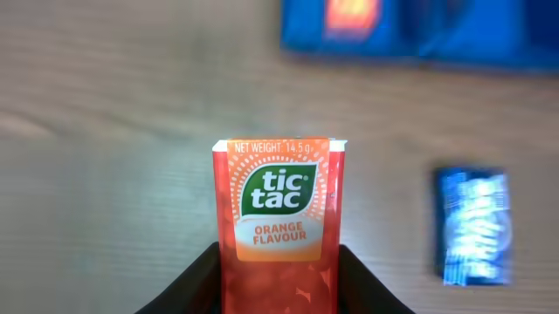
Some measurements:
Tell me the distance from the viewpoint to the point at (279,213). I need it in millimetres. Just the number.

80

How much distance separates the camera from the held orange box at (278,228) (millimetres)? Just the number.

80

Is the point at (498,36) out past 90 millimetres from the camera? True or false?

True

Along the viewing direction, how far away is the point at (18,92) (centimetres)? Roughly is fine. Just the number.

21

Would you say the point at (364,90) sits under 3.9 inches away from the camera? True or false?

False

